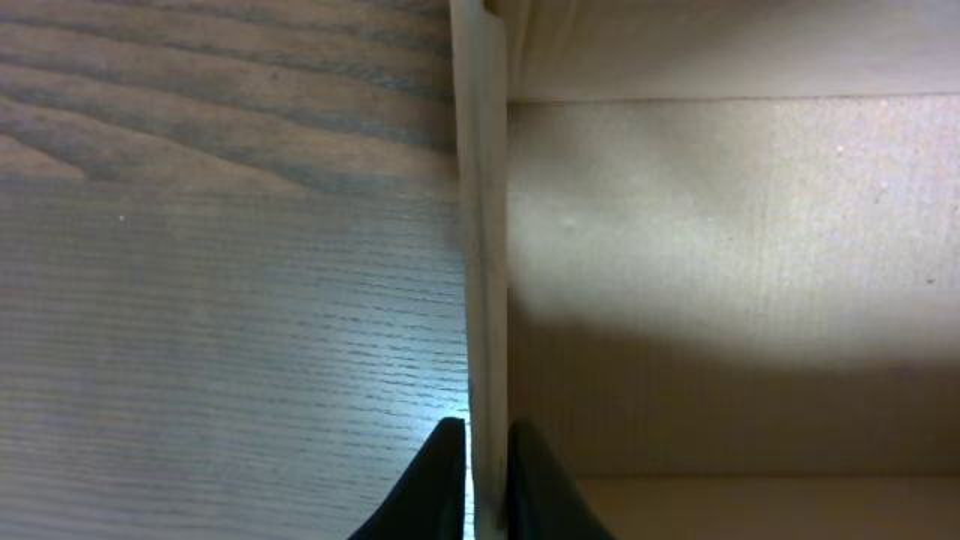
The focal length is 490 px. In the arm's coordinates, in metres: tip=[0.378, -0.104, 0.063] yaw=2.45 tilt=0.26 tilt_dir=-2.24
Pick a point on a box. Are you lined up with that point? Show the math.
Box: pixel (711, 167)
Spot straight below the gripper: (479, 442)
Error right in the picture ~ 0.070 m
Error up in the picture ~ 0.054 m
Picture right, in the arm's axes = (cos(yaw), sin(yaw)) = (cos(2.45), sin(2.45)) = (-0.770, 0.638)
Picture up, in the arm's axes = (-sin(yaw), cos(yaw)) = (-0.638, -0.770)
Move = error right * picture right + error up * picture up = 0.070 * (-0.770, 0.638) + 0.054 * (-0.638, -0.770) = (-0.088, 0.003) m
New position = tip + move = (0.378, -0.104) + (-0.088, 0.003) = (0.290, -0.101) m
Distance to move = sqrt((-0.088)**2 + 0.003**2) = 0.088 m
Lined up (within 0.02 m)? 0.088 >= 0.02, so no
